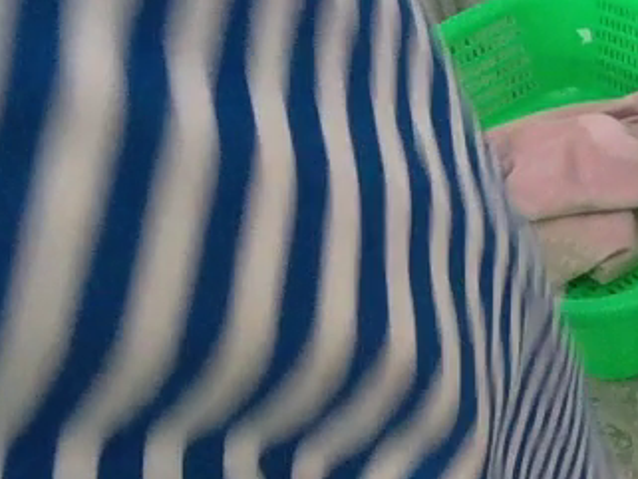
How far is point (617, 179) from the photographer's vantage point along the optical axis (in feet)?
1.595

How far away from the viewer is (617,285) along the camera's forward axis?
48.2 centimetres

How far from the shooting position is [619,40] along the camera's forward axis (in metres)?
0.614

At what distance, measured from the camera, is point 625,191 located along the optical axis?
0.480 m

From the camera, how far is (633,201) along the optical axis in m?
0.477

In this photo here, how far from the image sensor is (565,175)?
50.3 cm

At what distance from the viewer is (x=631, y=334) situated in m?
0.388
